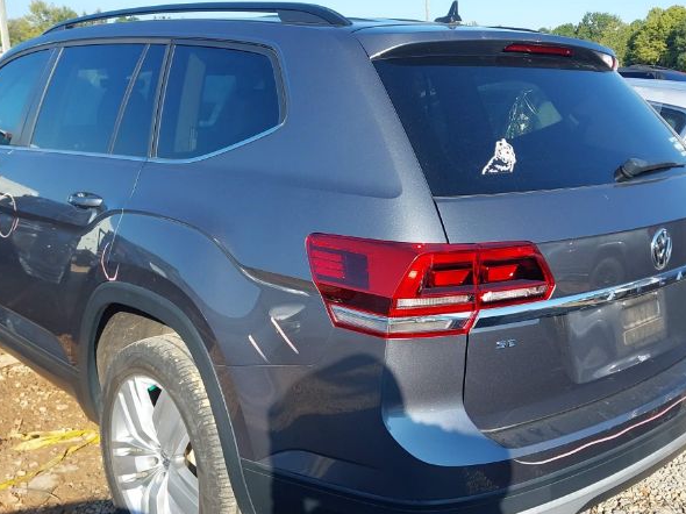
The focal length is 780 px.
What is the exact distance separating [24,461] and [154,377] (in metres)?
1.43

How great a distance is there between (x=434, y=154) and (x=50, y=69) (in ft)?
7.18

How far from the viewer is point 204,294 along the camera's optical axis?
222 centimetres

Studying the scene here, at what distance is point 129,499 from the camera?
279 cm

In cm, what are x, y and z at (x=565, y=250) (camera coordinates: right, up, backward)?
(57, 2, -202)

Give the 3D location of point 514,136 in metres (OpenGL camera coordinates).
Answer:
(0.49, 0.34, -2.23)

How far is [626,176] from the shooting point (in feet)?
7.77

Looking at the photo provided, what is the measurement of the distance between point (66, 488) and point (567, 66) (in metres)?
2.59

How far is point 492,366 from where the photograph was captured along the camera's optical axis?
1946 mm

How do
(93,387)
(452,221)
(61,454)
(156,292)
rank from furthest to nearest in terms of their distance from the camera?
(61,454)
(93,387)
(156,292)
(452,221)

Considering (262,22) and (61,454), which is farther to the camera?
(61,454)

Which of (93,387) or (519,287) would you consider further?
(93,387)

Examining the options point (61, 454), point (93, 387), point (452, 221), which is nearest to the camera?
point (452, 221)

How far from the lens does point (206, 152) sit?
2.47 meters

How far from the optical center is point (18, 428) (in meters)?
3.86

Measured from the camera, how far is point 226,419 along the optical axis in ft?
7.29

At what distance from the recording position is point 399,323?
186 cm

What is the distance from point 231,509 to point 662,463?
131 cm

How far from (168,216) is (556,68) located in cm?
136

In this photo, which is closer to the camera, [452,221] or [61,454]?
[452,221]

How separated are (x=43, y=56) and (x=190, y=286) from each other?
1918mm

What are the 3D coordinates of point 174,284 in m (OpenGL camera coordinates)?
(-0.50, -0.08, -2.33)

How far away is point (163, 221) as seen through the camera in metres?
2.42
